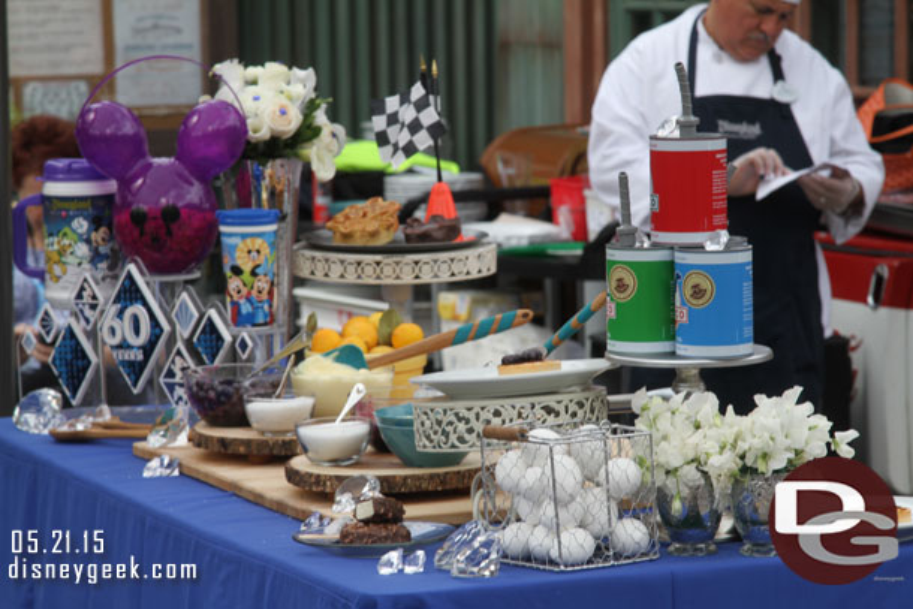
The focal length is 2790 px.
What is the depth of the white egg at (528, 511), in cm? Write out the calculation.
Opposite edges: (514, 504), (539, 516)
True span ≈ 3.6 cm
Span in pixels = √((539 - 514)² + (516 - 504)²) = 28 px
Distance from the camera = focal length × true span / span in pixels = 2790 × 3.6 / 28 = 358.7 cm
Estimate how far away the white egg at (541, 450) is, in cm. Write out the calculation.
Opposite edges: (522, 448), (566, 448)
True span ≈ 5.7 cm
Span in pixels = 566 - 522 = 44 px
Distance from the camera = focal length × true span / span in pixels = 2790 × 5.7 / 44 = 361.4 cm
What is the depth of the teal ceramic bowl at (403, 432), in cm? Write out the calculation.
Opposite edges: (378, 408), (447, 467)
True span ≈ 13.8 cm
Span in pixels = √((447 - 378)² + (467 - 408)²) = 91 px
Distance from the camera = focal length × true span / span in pixels = 2790 × 13.8 / 91 = 423.1 cm
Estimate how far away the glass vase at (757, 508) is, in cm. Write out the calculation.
Opposite edges: (759, 473), (748, 556)
True span ≈ 11.1 cm
Span in pixels = √((759 - 748)² + (556 - 473)²) = 84 px
Distance from the camera = focal length × true span / span in pixels = 2790 × 11.1 / 84 = 368.7 cm
